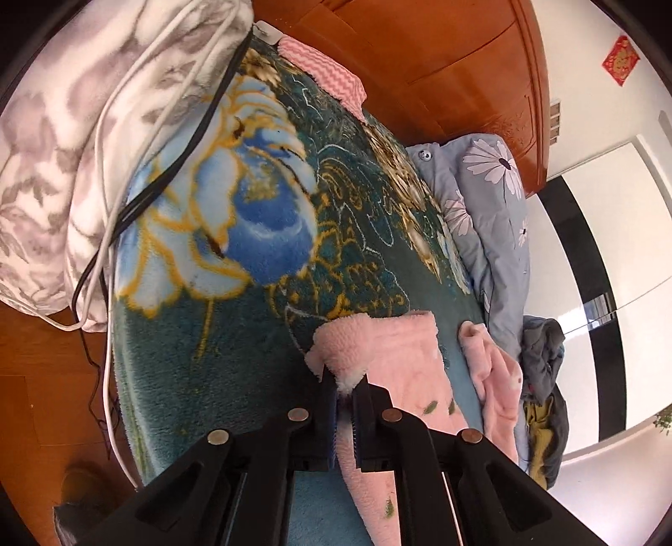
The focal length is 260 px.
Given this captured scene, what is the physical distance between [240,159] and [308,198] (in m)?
0.058

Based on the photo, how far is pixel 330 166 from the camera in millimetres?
223

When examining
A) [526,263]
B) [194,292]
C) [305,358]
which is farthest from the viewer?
[526,263]

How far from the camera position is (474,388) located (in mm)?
343

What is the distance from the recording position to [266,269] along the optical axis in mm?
125

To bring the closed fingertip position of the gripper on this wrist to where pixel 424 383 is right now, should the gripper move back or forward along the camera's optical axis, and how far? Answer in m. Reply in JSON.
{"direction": "forward", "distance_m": 0.049}

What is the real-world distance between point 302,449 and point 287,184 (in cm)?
15.3

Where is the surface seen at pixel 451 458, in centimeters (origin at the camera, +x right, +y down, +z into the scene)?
(3.4, 5.0, 6.3)

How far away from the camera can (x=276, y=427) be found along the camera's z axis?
70 mm

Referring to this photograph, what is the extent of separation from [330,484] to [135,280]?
0.427ft

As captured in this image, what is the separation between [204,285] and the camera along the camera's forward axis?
0.099m

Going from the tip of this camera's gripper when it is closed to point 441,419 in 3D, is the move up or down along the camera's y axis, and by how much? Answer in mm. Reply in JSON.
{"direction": "down", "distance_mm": 69}

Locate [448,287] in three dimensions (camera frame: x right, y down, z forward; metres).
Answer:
(0.183, -0.014, 0.409)

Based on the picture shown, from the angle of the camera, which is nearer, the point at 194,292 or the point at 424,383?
the point at 194,292

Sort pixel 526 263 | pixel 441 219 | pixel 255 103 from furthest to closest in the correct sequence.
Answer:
pixel 526 263 → pixel 441 219 → pixel 255 103

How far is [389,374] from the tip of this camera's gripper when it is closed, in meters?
0.041

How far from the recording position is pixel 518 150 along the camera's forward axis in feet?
2.386

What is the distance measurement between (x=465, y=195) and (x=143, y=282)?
2.257 feet

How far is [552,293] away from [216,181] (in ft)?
6.596

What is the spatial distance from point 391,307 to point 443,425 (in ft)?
0.370

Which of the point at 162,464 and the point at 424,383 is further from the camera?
the point at 424,383

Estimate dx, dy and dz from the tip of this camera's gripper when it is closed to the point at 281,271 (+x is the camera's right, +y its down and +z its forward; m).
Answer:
(-0.031, -0.048, 0.002)

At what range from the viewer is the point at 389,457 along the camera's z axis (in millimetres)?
65

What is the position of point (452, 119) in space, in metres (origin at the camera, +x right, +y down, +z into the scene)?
(0.313, -0.492, 0.543)

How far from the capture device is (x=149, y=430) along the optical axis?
65 mm

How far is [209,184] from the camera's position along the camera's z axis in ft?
0.368

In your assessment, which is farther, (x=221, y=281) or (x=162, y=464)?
(x=221, y=281)
